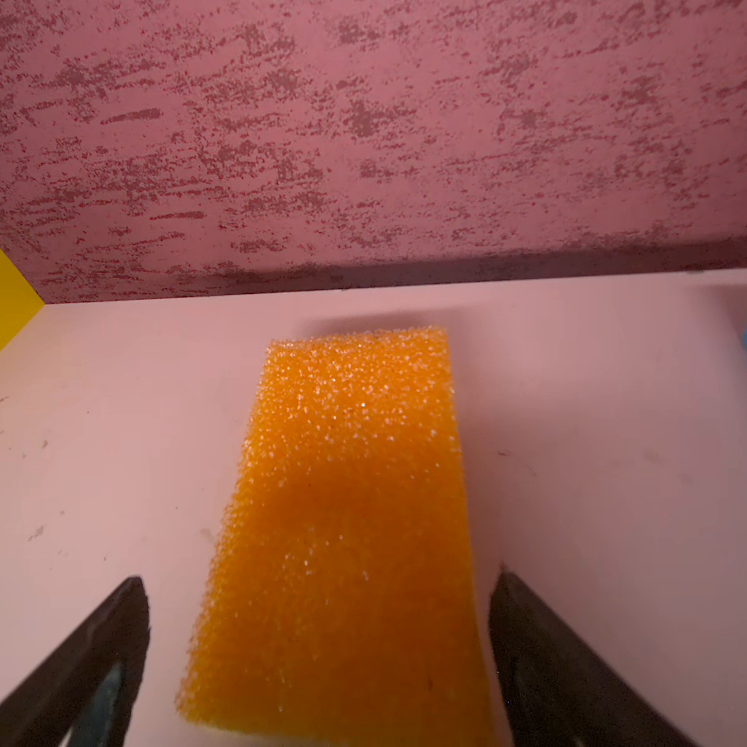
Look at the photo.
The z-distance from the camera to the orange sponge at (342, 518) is 12 cm.
